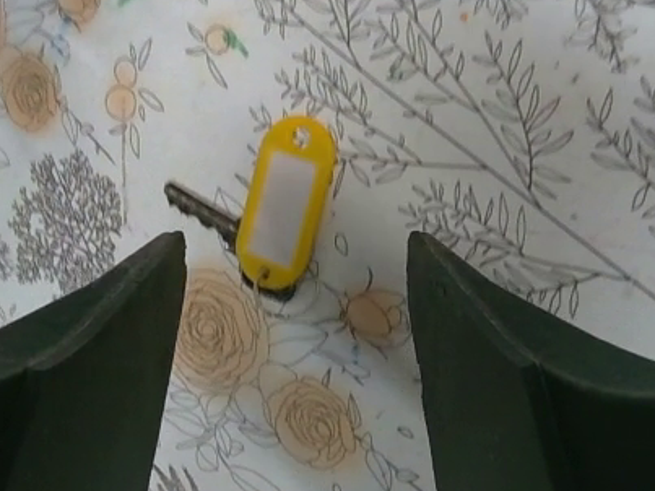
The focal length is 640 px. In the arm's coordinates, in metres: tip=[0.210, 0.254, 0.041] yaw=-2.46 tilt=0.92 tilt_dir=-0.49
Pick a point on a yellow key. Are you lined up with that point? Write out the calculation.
Yellow key: pixel (290, 186)
Going straight down, the gripper lands at: (341, 230)
Gap right in the picture ≈ -0.015 m
Gap up in the picture ≈ 0.011 m
Picture right, in the arm's axes = (cos(yaw), sin(yaw)) = (cos(-2.46), sin(-2.46)) = (-0.777, -0.630)
Picture up, in the arm's axes = (-sin(yaw), cos(yaw)) = (0.630, -0.777)
Move = gap right · picture right + gap up · picture up = -0.015 · (-0.777, -0.630) + 0.011 · (0.630, -0.777) = (0.019, 0.001) m
New position = tip + move = (0.210, 0.254) + (0.019, 0.001) = (0.229, 0.255) m
Length of the move = √(0.019² + 0.001²) = 0.019 m
Lined up (within 0.02 m)? 0.019 < 0.02, so yes
